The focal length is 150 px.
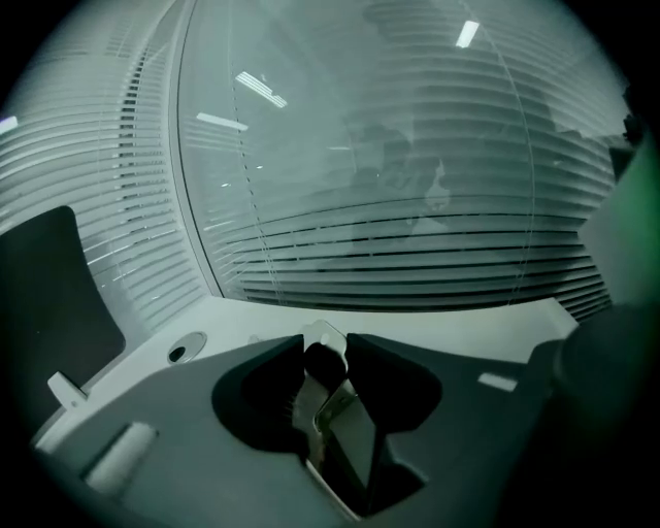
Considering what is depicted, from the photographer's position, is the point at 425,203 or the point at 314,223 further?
the point at 314,223

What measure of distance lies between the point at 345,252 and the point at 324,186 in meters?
0.094

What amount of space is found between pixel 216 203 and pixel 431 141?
352 millimetres

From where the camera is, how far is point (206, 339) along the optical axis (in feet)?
0.576

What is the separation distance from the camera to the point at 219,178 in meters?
0.223

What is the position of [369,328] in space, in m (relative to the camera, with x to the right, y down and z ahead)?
(0.045, 0.075, 0.169)

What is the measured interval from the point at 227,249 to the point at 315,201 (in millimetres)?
218

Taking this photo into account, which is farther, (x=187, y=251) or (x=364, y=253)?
(x=187, y=251)

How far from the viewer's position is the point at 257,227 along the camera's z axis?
0.245m

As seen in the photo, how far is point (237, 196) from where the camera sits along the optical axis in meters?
0.229

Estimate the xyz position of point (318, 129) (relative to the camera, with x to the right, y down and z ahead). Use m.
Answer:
(-0.015, -0.167, 0.158)

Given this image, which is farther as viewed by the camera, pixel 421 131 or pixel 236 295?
pixel 236 295

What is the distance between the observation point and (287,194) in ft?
0.678

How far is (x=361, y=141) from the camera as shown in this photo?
6.03 inches

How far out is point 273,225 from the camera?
0.769ft

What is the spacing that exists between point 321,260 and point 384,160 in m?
0.160

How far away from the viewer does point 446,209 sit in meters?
0.157
